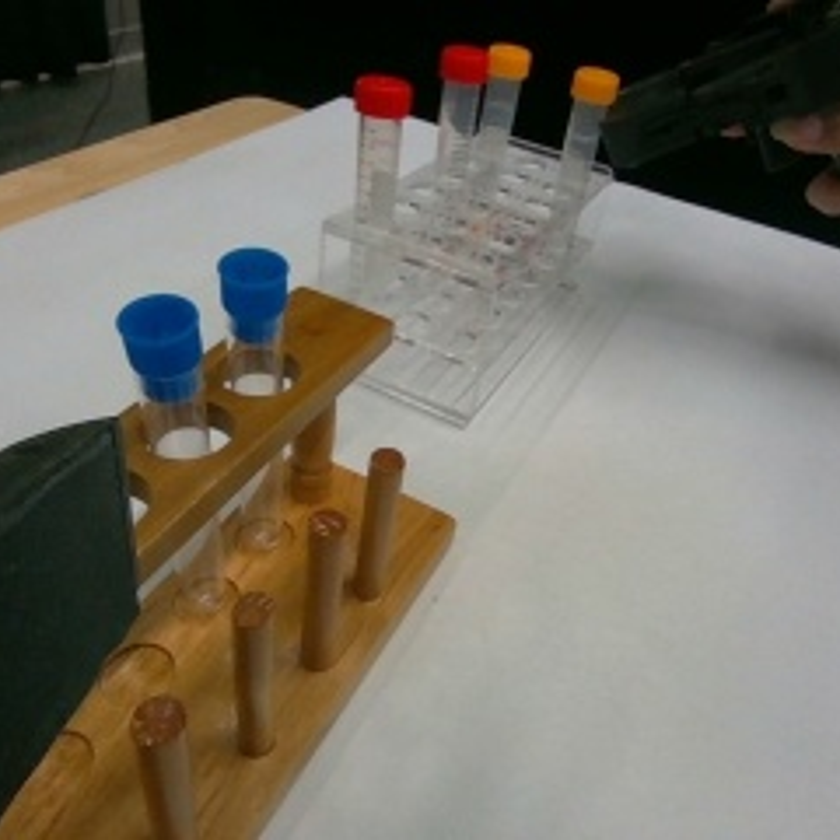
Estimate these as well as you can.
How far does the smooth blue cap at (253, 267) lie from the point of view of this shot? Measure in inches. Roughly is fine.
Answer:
7in.
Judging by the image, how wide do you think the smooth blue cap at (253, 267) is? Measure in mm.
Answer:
14mm.
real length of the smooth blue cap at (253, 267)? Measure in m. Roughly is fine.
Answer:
0.02m.
